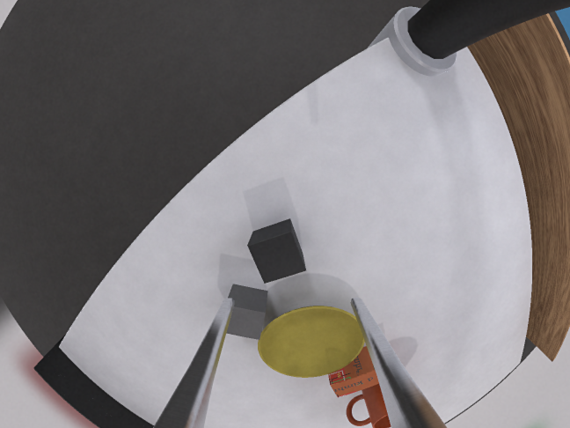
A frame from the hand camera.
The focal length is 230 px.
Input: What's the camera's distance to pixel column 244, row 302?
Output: 22.0 cm
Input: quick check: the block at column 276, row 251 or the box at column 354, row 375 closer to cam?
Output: the block
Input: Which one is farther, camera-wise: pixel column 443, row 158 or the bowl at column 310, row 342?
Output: the bowl at column 310, row 342
